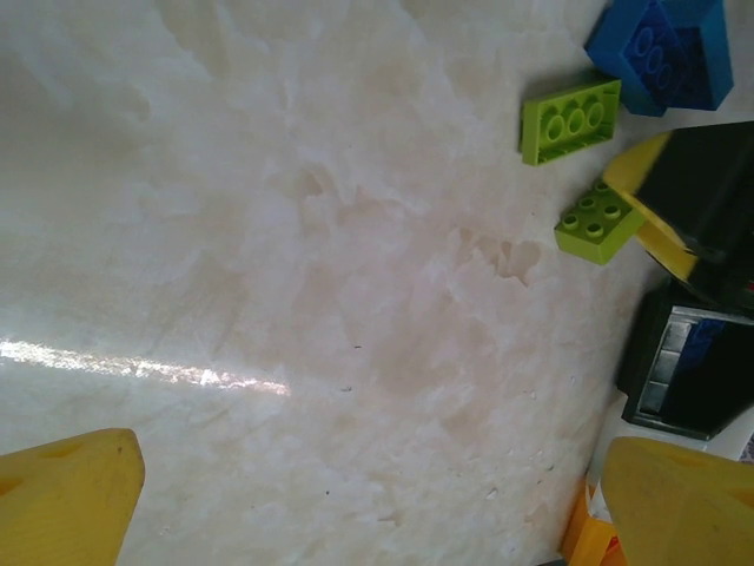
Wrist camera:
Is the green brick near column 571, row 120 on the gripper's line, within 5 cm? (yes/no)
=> No.
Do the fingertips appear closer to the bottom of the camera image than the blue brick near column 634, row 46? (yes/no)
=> Yes.
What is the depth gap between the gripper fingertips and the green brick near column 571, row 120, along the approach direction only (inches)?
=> It's 7.5 in.
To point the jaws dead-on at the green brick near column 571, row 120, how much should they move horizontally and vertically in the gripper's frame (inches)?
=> Go 4.2 in right and 1.7 in up.
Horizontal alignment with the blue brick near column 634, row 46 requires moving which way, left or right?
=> It's right for the blue brick near column 634, row 46.
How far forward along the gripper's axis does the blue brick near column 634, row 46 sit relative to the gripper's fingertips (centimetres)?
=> 18.8 cm more.
